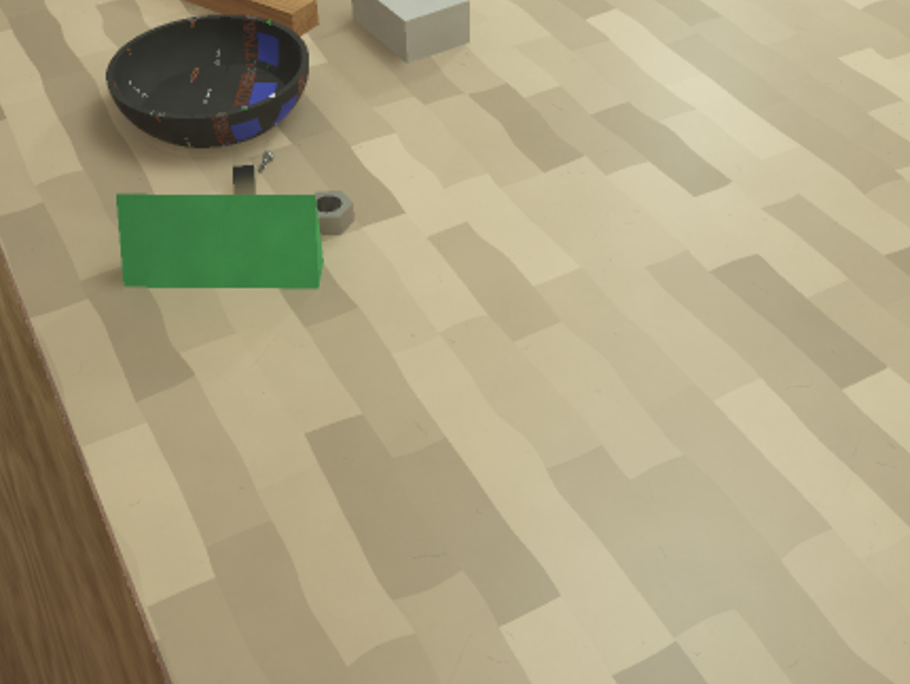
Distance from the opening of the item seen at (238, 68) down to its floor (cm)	3.0 cm
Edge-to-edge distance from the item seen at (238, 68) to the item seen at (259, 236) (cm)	9.8 cm
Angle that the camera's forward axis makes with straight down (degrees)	46°
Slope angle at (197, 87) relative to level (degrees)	0°
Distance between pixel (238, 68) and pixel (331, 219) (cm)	20.5 cm
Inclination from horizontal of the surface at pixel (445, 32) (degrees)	90°
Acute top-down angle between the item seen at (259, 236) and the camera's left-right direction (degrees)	2°
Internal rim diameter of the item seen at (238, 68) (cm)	12.6 cm
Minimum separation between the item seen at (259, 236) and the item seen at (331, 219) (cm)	2.3 cm
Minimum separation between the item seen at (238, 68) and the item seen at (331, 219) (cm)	7.9 cm
